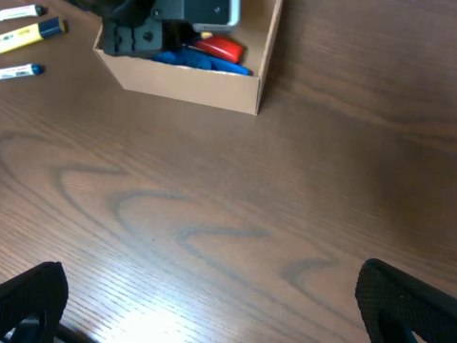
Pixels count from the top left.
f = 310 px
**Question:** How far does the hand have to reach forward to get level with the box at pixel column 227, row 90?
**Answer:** 29.2 cm

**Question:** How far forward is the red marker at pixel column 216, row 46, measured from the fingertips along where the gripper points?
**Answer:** 35.6 cm

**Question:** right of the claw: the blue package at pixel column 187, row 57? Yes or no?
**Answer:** no

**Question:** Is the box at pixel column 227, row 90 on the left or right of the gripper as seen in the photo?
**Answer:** right

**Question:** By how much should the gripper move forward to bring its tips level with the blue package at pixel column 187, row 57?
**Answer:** 35.0 cm

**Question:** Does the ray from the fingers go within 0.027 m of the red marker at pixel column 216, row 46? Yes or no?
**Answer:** no

